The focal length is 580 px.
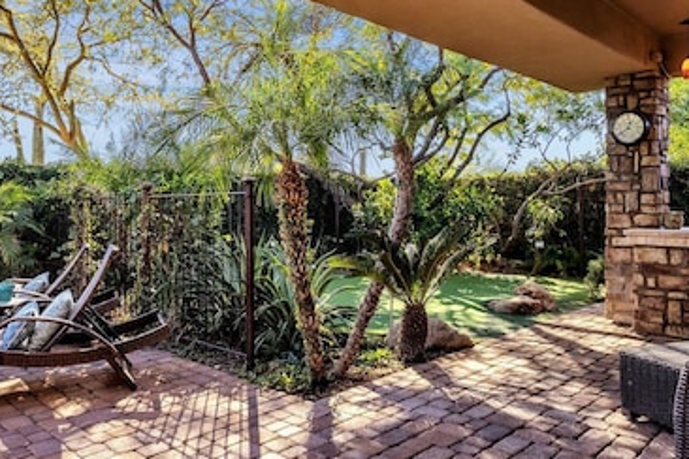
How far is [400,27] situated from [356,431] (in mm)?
3116

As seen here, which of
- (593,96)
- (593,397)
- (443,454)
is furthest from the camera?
(593,96)

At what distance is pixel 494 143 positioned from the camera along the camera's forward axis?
32.5ft

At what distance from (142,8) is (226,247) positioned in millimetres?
6018

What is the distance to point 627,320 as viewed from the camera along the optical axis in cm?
640

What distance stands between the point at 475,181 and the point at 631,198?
4795 mm

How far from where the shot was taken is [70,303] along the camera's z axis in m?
4.48

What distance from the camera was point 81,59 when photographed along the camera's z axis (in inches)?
403

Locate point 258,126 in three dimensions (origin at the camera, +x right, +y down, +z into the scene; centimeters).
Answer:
(-58, -71, 397)

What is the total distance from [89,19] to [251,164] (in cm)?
740

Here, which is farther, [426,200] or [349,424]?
[426,200]

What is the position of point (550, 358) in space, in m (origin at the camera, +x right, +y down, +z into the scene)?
(1.79, 1.11, 5.09)

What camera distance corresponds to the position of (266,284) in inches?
220

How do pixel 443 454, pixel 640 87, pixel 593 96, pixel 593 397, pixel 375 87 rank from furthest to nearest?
pixel 593 96, pixel 640 87, pixel 375 87, pixel 593 397, pixel 443 454

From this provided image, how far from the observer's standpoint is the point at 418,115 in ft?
16.8

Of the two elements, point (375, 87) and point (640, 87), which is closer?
point (375, 87)

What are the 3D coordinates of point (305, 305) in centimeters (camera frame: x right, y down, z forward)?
(-28, 56, 439)

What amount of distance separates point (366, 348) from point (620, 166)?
3615 mm

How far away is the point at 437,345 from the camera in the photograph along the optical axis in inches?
211

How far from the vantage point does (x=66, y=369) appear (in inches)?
196

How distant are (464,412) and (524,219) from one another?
798 centimetres

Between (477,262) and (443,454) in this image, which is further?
(477,262)

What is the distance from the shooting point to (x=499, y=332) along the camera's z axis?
6210 mm
